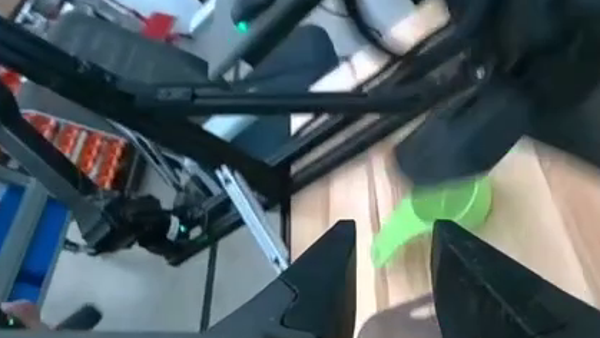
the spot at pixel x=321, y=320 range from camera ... 0.062m
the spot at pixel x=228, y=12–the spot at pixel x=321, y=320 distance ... 0.997m
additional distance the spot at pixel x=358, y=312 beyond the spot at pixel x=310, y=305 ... 0.405m
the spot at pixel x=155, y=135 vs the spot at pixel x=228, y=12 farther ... The spot at pixel x=228, y=12
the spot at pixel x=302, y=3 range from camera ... 0.794m
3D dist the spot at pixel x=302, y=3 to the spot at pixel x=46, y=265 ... 2.779m
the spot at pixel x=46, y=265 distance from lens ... 2.955m
